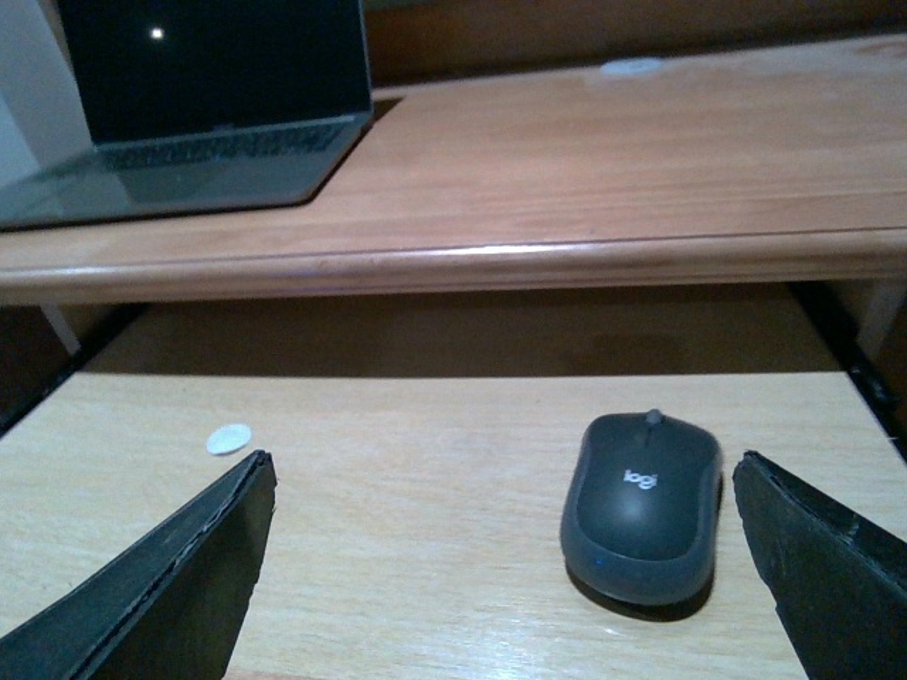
Q1. Tell me if the mouse at pixel 641,505 would slide into a 10 centimetres opening without touching the sides. Answer yes or no.
A1. Yes.

Q2. how long is the mouse at pixel 641,505 actually, not in the image
(Unit: centimetres) No need to be exact.
A2. 8 centimetres.

Q3. Pick the nearer of the pulled-out light wood tray at pixel 413,496 and the mouse at pixel 641,505.
A3. The mouse.

Q4. What's the straight distance from the mouse at pixel 641,505 over to the pulled-out light wood tray at pixel 413,496 in centimetres? No need to be exact.
A4. 11 centimetres.

